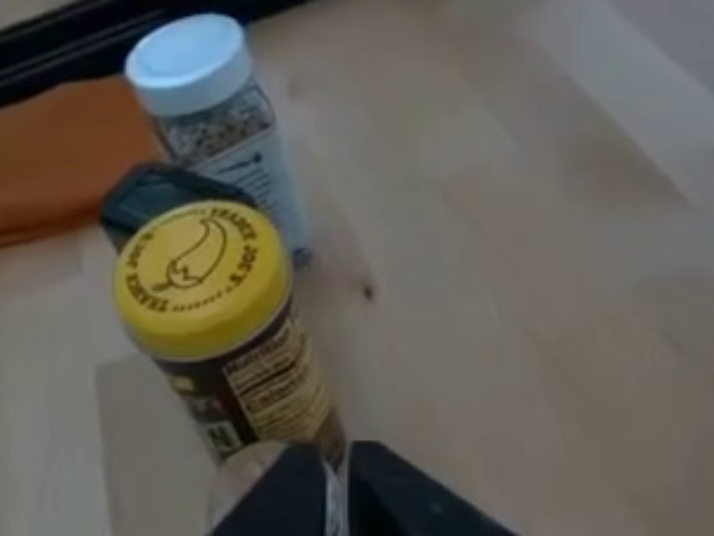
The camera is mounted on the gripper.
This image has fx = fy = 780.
Please work out how wide the yellow-lidded jar at [201, 268] is. Tell me briefly. Answer: It's about 4.0 centimeters across.
Compute the real length of the yellow-lidded jar at [201, 268]. Tell me briefly. Answer: 7.3 centimeters end to end.
